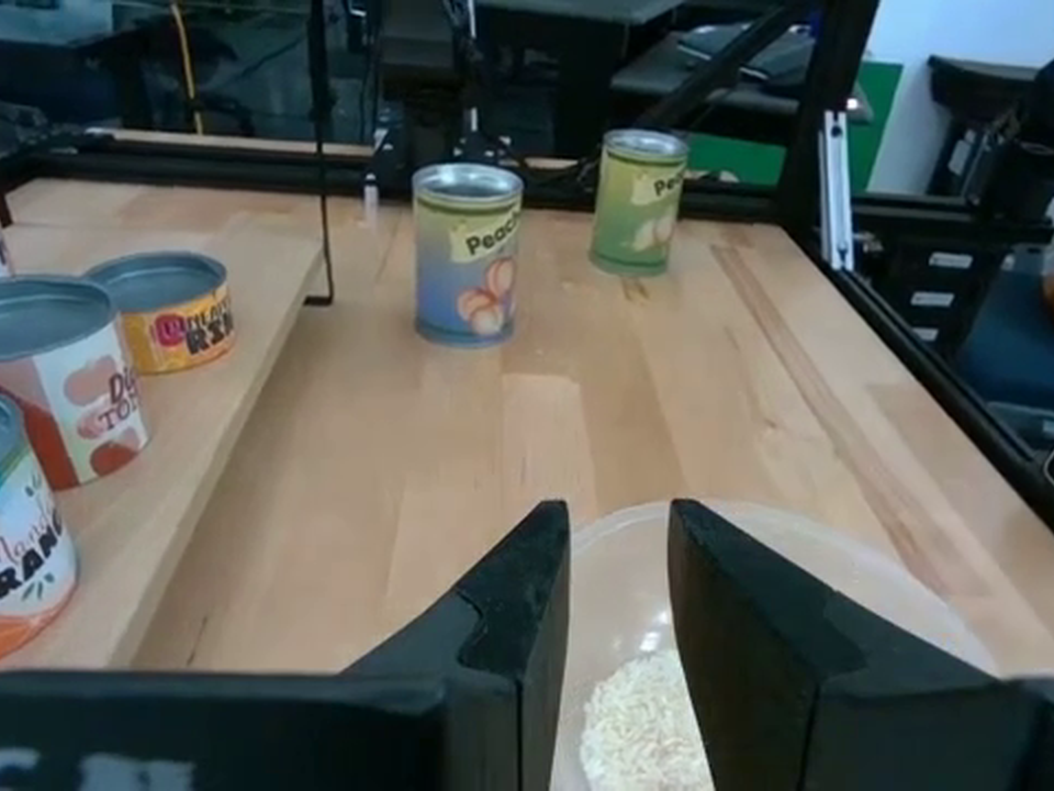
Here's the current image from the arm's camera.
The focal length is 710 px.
### Someone behind the camera has a finger on the tomato can seen at 18,337. Should I tell them to slide it right or left to reach the blue-lidded can seen at 466,194?
right

### If the tomato can seen at 18,337 is towed to the right on screen, is it being pulled toward the blue-lidded can seen at 466,194?
yes

### Cutting away the image from the top down, is the tomato can seen at 18,337 gone before the blue-lidded can seen at 466,194?
no

